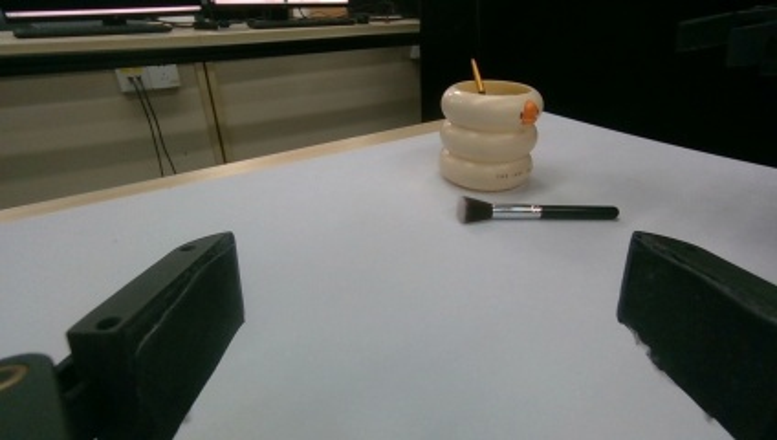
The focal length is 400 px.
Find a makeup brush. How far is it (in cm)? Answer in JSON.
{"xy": [536, 209], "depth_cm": 36.6}
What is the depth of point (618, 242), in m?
0.334
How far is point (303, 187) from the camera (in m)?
0.434
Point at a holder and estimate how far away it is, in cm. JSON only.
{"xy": [490, 138], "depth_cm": 38.8}
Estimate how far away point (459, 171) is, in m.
0.419
